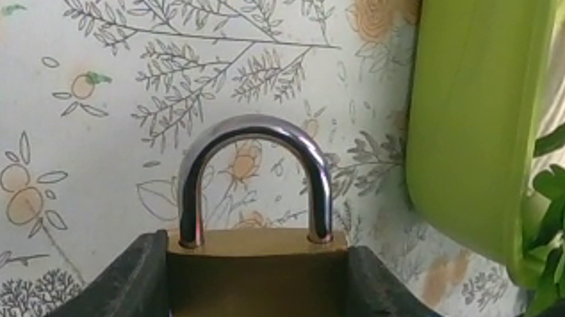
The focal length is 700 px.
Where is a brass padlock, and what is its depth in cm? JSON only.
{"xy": [255, 294], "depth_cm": 13.6}
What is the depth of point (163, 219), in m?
0.265
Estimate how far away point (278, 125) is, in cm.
13.3
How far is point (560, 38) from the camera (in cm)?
38.7
